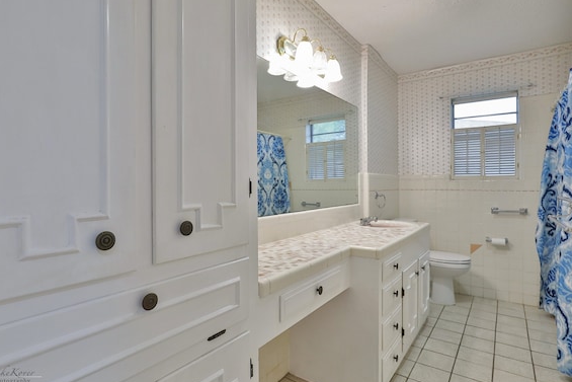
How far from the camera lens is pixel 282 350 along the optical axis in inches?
74.4

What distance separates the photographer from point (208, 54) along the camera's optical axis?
78cm

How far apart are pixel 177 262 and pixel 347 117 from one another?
83.6 inches

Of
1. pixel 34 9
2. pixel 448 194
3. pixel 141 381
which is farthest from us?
pixel 448 194

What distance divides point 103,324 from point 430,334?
8.08 ft

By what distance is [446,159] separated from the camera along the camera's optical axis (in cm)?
325

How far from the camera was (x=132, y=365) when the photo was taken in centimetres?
64

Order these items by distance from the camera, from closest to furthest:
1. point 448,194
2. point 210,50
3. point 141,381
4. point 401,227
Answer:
point 141,381 → point 210,50 → point 401,227 → point 448,194

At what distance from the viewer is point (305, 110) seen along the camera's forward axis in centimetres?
209

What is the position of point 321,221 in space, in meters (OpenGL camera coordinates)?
(0.25, -0.22, -2.20)

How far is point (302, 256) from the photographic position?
4.60ft

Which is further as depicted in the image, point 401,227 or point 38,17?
point 401,227

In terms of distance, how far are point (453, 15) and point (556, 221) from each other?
5.87 ft

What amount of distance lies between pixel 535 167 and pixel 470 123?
71 cm

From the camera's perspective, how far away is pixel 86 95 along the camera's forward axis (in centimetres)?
55

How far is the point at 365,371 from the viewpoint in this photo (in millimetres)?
1634

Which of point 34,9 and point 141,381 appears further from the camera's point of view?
point 141,381

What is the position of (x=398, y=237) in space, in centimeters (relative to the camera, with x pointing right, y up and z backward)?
(68, -28, -187)

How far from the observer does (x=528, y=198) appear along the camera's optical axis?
2.93m

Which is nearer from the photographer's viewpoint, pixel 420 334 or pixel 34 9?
pixel 34 9

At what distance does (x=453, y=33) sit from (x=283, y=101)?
172 cm

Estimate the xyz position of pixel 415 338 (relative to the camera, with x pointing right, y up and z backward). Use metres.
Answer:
(0.95, -1.08, -2.26)

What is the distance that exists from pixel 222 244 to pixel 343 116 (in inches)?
76.0
